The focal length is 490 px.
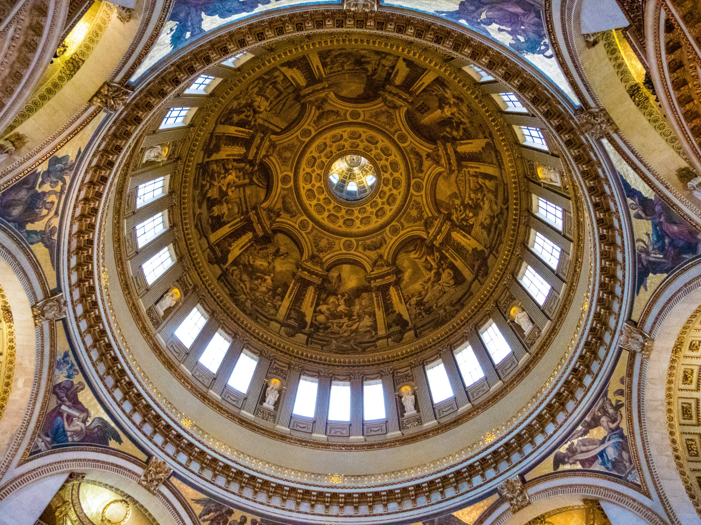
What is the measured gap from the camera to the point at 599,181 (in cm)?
1517

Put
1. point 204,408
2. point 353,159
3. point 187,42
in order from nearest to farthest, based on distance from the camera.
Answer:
point 187,42, point 204,408, point 353,159

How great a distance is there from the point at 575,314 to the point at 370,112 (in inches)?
717

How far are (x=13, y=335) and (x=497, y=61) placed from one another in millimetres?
16937

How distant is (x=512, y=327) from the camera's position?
24.7 meters

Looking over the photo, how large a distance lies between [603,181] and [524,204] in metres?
11.5

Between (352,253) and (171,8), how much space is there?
76.4 feet

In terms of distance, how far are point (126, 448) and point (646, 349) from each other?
58.4 feet

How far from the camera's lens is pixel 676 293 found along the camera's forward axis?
1437 centimetres

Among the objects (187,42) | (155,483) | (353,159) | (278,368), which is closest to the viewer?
(187,42)

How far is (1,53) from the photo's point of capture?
33.7 feet

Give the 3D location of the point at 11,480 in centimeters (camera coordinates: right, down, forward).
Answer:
(-984, 633, 1425)

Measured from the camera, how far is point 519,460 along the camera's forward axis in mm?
18531

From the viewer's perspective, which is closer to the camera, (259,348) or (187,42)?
(187,42)

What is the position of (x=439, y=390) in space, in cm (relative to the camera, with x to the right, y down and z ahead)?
(457, 664, 2534)

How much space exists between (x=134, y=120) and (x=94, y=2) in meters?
3.65

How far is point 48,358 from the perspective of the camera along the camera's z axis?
623 inches

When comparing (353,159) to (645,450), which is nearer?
(645,450)

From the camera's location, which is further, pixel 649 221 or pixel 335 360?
pixel 335 360

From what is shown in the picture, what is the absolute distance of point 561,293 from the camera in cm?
2161

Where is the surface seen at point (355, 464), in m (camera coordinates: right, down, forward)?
(0.23, 9.13, 22.16)

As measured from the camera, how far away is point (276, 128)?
30531 mm

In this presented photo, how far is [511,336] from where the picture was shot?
79.8 ft
